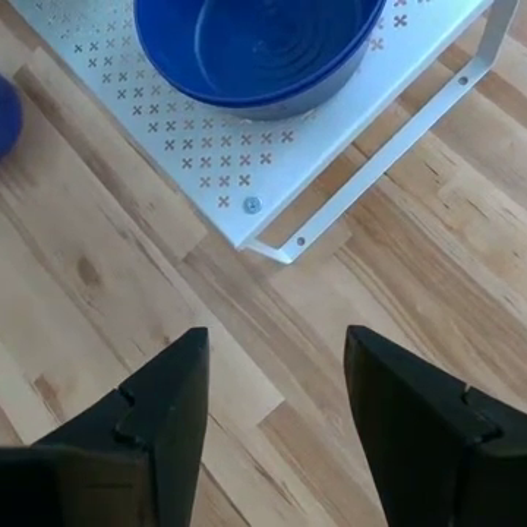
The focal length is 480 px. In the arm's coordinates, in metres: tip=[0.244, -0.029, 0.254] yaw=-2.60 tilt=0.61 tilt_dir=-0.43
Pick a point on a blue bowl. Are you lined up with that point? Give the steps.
Blue bowl: pixel (259, 57)
Spot straight below the gripper: (381, 333)
Gap right in the image ≈ -0.044 m
Gap up in the image ≈ 0.144 m
Image right, in the arm's axes = (cos(yaw), sin(yaw)) = (cos(-2.60), sin(-2.60)) = (-0.857, -0.516)
Image up, in the arm's axes = (-sin(yaw), cos(yaw)) = (0.516, -0.857)
Move = gap right · image right + gap up · image up = -0.044 · (-0.857, -0.516) + 0.144 · (0.516, -0.857) = (0.112, -0.101) m
Goal = tip + move = (0.244, -0.029) + (0.112, -0.101) = (0.356, -0.130) m
Distance to move = √(0.112² + (-0.101)²) = 0.151 m
Lined up (within 0.02 m)? 0.151 ≥ 0.02, so no
